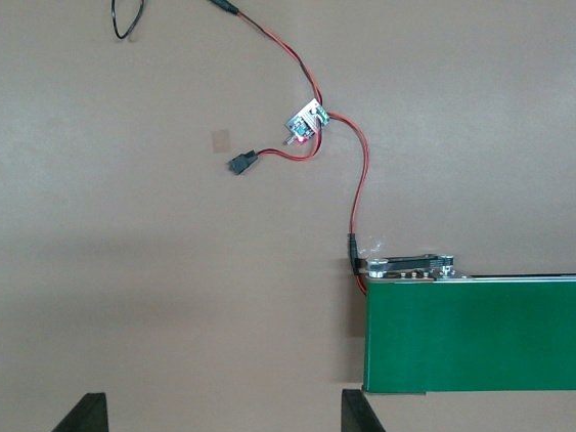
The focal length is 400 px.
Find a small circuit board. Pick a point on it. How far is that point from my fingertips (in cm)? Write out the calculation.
Where the fingertips would meet: pixel (226, 400), depth ≈ 16.4 cm
Small circuit board: pixel (306, 123), depth ≈ 52.2 cm
Ahead = object depth − fingertip depth = 52.2 − 16.4 = 35.8 cm
Right of the fingertips ≈ 8.2 cm
Down from the fingertips ≈ -22.9 cm
Straight-line distance = √(ahead² + right² + down²) = √(35.8² + 8.2² + (-22.9)²) = 43.3 cm
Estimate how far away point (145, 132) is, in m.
0.533
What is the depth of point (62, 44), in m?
0.514
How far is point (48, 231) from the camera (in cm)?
55.7
